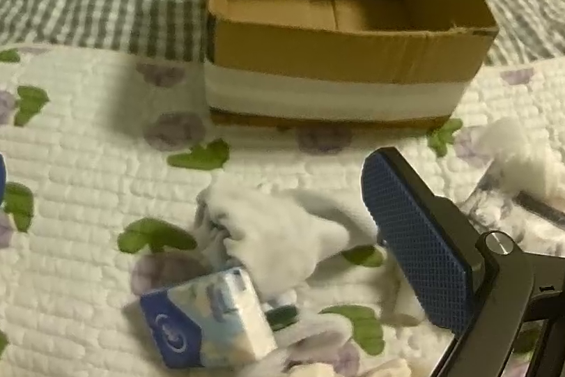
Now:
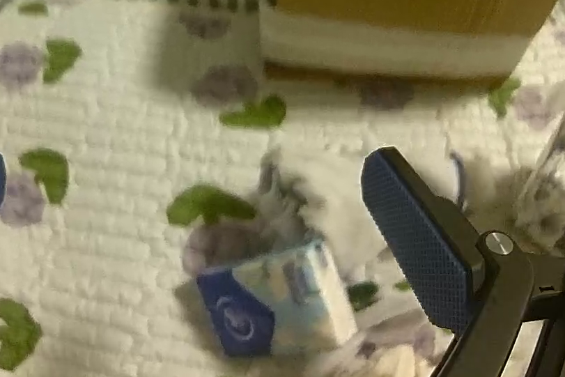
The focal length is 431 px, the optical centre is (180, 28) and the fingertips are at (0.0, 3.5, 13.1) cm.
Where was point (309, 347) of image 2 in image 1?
[231, 360]
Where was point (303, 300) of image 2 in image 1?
[222, 318]
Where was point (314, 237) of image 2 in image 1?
[234, 265]
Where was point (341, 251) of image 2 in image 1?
[260, 277]
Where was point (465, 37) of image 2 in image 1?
[396, 85]
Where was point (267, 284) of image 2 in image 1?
[194, 303]
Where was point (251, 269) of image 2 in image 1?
[181, 290]
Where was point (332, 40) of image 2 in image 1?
[269, 90]
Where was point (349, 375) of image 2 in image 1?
out of view
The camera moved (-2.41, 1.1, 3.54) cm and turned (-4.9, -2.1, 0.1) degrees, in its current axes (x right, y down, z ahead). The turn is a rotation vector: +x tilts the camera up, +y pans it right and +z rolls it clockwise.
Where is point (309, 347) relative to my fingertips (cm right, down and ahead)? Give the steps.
Match in image 1: (231, 360)
Lens distortion: too large to triangulate
Depth by eye ≈ 14.7 cm
Right of the camera ≈ 5.8 cm
Down from the camera ≈ 14.3 cm
Offset = (right, down, depth) - fingertips = (5.8, 14.3, 14.7) - (0.0, 3.5, 13.1) = (5.8, 10.8, 1.6) cm
Between the fingers? no
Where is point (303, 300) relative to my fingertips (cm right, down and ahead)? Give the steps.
Match in image 1: (222, 318)
Lens distortion: too large to triangulate
Depth by eye ≈ 15.1 cm
Right of the camera ≈ 5.2 cm
Down from the camera ≈ 11.6 cm
Offset = (right, down, depth) - fingertips = (5.2, 11.6, 15.1) - (0.0, 3.5, 13.1) = (5.2, 8.1, 2.0) cm
Between the fingers? no
